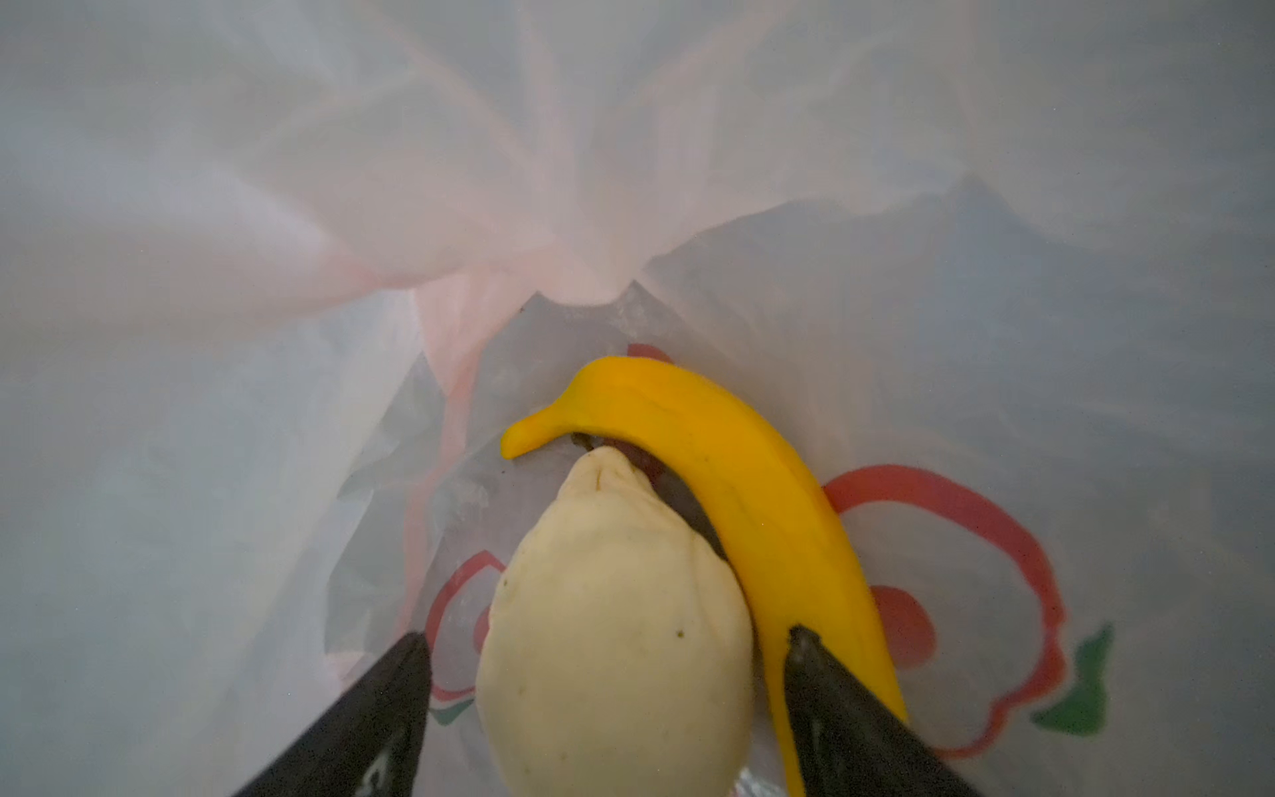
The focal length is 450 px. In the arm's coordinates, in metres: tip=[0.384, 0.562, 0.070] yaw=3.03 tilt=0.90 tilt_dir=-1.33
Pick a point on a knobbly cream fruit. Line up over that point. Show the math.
Knobbly cream fruit: pixel (617, 651)
Where the gripper would land: (606, 652)
Error right in the image: about 0.002 m
Error up in the image: about -0.001 m
Image right, in the arm's axes = (cos(yaw), sin(yaw)) = (cos(3.03), sin(3.03)) = (-0.994, 0.111)
Image up, in the arm's axes = (-sin(yaw), cos(yaw)) = (-0.111, -0.994)
Move = error right * image right + error up * image up = 0.002 * (-0.994, 0.111) + (-0.001) * (-0.111, -0.994) = (-0.002, 0.001) m
New position = tip + move = (0.384, 0.562) + (-0.002, 0.001) = (0.382, 0.563) m
Length of the move = sqrt((-0.002)^2 + 0.001^2) = 0.002 m
Lined up already (within 0.02 m)? 0.002 < 0.02, so yes
